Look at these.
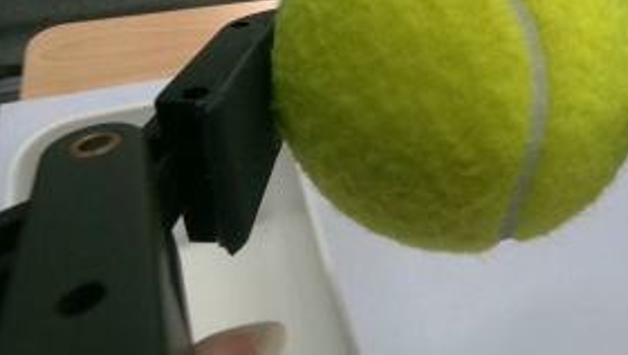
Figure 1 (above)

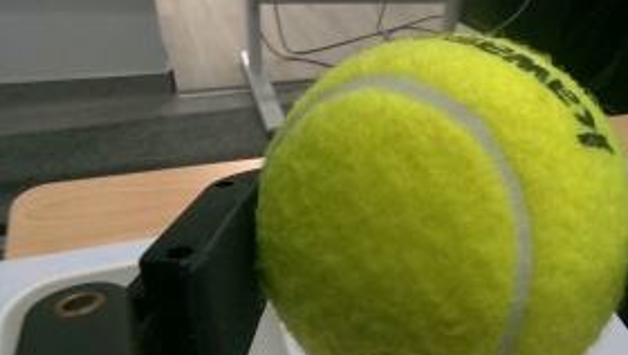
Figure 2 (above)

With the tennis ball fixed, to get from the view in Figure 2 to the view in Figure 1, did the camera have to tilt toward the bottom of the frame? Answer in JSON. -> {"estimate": "yes"}
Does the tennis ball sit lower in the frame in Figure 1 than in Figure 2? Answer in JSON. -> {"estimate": "no"}
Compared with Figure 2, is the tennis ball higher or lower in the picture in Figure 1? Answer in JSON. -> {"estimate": "higher"}
